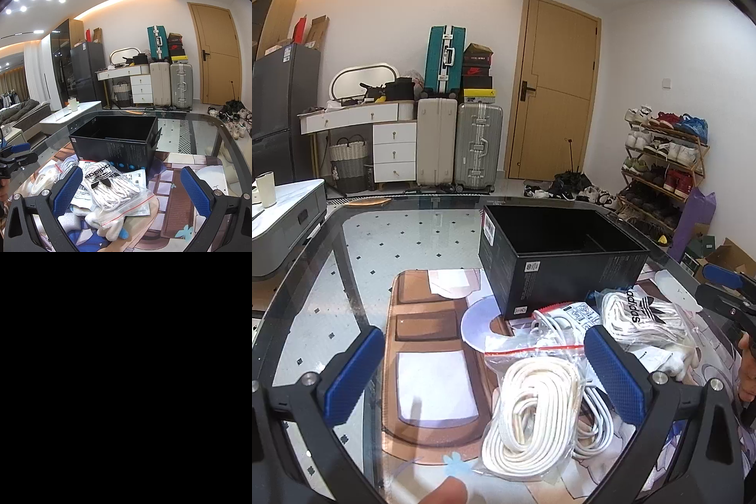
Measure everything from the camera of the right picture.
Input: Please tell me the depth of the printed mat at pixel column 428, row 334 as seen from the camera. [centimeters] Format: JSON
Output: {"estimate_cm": 19.7}
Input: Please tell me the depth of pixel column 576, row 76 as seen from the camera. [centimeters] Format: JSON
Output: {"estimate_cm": 191.8}
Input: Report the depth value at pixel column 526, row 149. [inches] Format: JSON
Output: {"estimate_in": 90.1}
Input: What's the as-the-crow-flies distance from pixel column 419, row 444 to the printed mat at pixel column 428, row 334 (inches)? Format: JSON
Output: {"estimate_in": 4.0}
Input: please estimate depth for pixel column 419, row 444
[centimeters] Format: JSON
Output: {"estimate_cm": 11.2}
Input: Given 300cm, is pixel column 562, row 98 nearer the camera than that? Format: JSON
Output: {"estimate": true}
